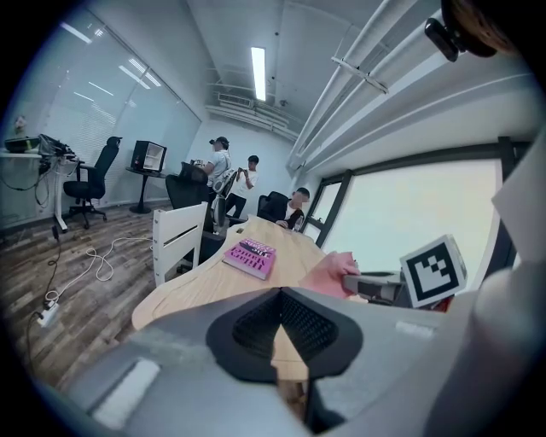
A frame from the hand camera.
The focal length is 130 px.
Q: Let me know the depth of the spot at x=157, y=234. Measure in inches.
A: 12 inches
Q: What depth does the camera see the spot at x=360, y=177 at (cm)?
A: 142 centimetres
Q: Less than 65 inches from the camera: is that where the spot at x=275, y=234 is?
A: yes
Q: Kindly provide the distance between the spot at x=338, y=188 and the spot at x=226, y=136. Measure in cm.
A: 328 centimetres
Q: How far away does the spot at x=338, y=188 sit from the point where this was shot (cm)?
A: 188 centimetres
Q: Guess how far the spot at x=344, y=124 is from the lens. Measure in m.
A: 1.16 metres
